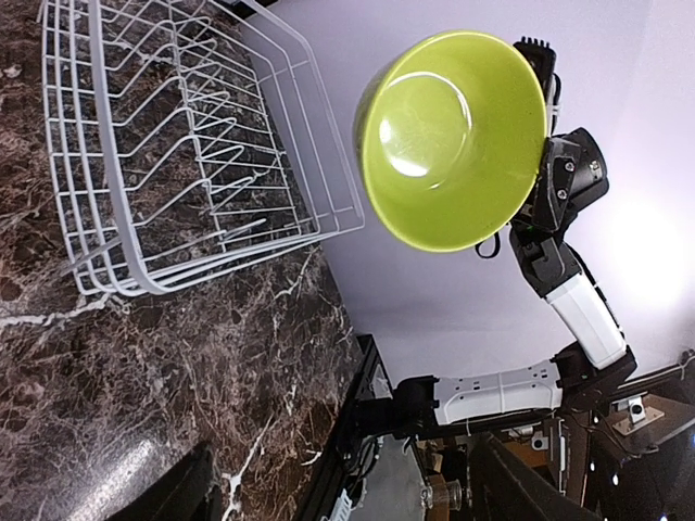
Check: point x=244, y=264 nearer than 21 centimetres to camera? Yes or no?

No.

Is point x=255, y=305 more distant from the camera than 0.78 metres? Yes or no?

No.

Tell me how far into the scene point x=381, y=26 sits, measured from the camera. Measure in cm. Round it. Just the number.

57

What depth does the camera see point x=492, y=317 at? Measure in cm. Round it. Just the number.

70

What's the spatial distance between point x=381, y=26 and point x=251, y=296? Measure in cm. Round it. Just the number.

51

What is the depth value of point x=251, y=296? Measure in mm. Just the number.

435

